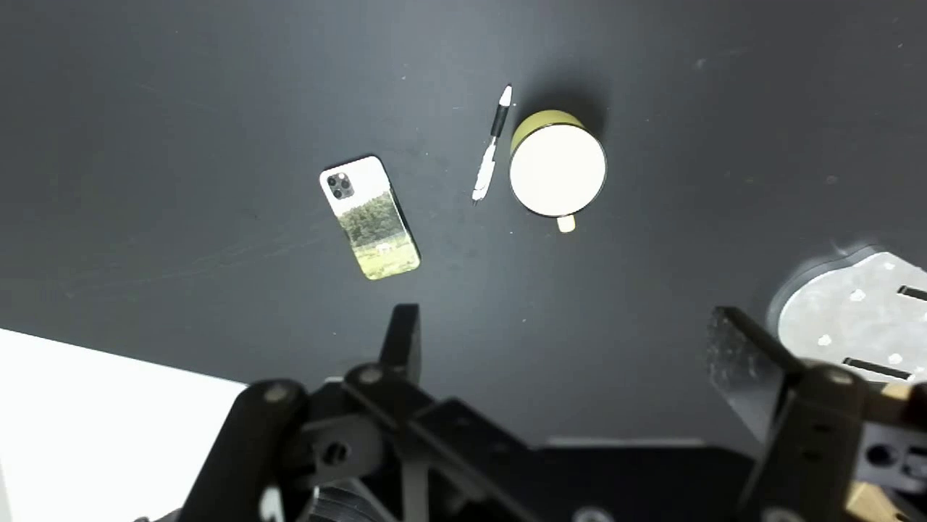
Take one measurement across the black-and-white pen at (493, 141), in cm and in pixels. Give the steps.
Real size ≈ 13.7 cm
Edges: (477, 203), (509, 84)
Apparent size = √((509 - 477)² + (203 - 84)²) = 123 px
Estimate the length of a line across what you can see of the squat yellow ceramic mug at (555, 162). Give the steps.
Real size ≈ 9.4 cm
Edges: (526, 206), (582, 124)
Apparent size = √((582 - 526)² + (206 - 124)²) = 99 px
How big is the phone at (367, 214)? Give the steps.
Real size ≈ 15.1 cm
Edges: (347, 163), (392, 275)
Apparent size = √((392 - 347)² + (275 - 163)²) = 121 px
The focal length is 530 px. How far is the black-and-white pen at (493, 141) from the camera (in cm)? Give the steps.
Depth = focal length × real size / apparent size = 530 × 13.7 / 123 = 59.0 cm
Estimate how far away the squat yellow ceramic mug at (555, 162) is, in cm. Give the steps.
Depth = focal length × real size / apparent size = 530 × 9.4 / 99 = 50.3 cm
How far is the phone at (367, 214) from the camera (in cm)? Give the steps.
Depth = focal length × real size / apparent size = 530 × 15.1 / 121 = 66.1 cm
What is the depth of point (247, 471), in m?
0.086
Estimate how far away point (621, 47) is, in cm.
54.2
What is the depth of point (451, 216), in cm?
63.9
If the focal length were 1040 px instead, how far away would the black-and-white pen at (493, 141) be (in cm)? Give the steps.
Depth = focal length × real size / apparent size = 1040 × 13.7 / 123 = 115.8 cm
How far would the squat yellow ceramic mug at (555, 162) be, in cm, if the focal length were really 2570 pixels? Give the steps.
Depth = focal length × real size / apparent size = 2570 × 9.4 / 99 = 244.0 cm
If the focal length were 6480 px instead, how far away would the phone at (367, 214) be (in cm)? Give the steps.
Depth = focal length × real size / apparent size = 6480 × 15.1 / 121 = 808.7 cm
